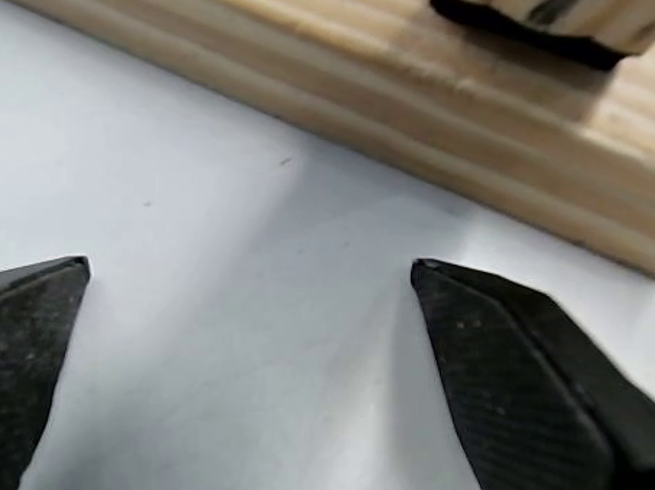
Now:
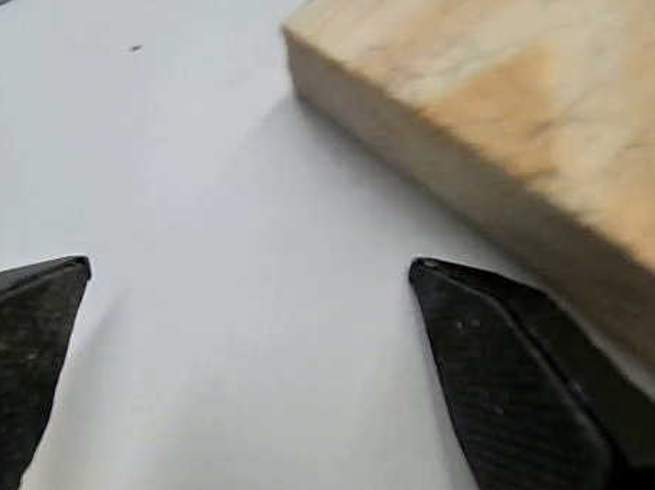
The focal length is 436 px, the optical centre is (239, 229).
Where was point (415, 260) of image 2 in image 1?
on the gripper
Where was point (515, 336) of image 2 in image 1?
on the gripper
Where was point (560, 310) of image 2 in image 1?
on the gripper
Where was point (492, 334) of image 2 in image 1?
on the gripper
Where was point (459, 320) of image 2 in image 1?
on the gripper
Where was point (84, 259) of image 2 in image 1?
on the gripper
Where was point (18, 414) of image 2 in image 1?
on the gripper
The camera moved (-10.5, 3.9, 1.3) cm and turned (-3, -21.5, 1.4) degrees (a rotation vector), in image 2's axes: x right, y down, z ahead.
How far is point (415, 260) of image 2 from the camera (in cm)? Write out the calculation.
Same point in image 1: it moves with the camera, so can't triangulate
Estimated depth ≈ 9.6 cm
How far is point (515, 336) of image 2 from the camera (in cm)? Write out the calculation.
Same point in image 1: it moves with the camera, so can't triangulate
Estimated depth ≈ 6.2 cm
